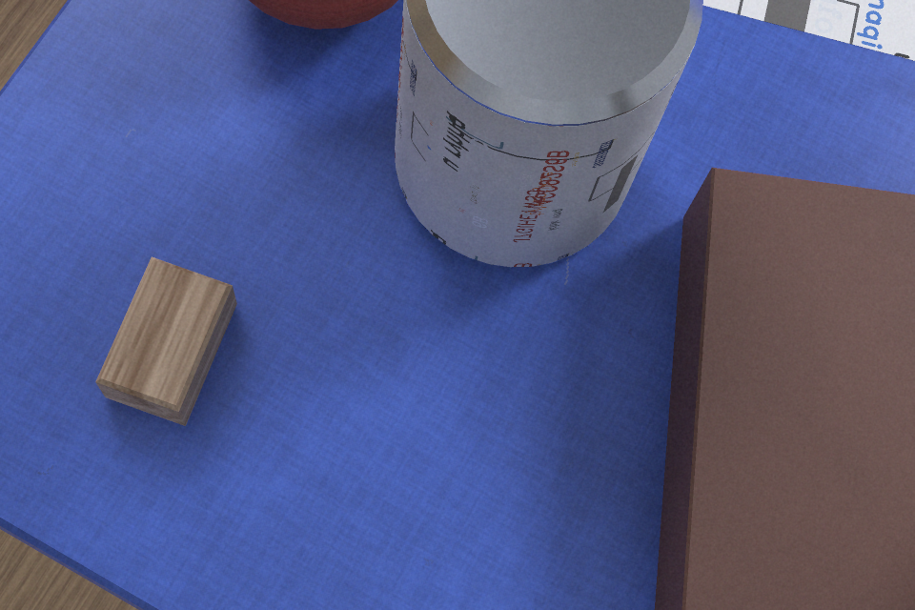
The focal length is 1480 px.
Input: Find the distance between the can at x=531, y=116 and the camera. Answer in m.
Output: Roughly 0.35 m.
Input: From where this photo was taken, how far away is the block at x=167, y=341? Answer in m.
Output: I'd estimate 0.42 m.
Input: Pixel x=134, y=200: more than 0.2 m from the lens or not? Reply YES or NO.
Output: YES
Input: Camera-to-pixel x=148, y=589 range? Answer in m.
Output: About 0.42 m.
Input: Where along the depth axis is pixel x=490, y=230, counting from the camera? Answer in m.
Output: Approximately 0.42 m.
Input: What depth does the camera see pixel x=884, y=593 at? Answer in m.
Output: Estimated at 0.39 m.
